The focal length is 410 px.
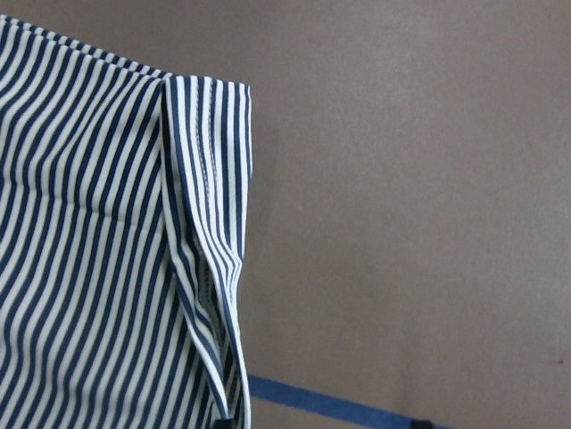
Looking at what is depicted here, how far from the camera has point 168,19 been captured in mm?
215

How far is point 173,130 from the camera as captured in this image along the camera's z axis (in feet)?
0.626

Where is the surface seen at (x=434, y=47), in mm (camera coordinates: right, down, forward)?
(85, -94, 235)

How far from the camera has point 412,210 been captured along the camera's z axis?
0.221 metres

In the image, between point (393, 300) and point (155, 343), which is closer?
point (155, 343)

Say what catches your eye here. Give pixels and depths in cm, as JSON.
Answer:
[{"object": "hem", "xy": [211, 180], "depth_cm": 19.5}]

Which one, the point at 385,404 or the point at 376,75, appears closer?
the point at 385,404

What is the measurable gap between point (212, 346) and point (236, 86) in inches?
4.83

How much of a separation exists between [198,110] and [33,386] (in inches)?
5.62

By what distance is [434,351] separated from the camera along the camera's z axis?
0.696ft

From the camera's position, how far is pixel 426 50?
23.4 cm

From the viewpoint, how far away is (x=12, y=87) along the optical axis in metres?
0.195

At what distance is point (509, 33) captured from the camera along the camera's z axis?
24.3 cm

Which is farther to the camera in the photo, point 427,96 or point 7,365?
point 427,96

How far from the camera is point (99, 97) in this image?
200 mm

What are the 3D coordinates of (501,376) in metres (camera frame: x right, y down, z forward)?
(0.113, 0.085, 0.215)

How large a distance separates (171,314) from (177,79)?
4.25 inches

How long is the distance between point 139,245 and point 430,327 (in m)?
0.151
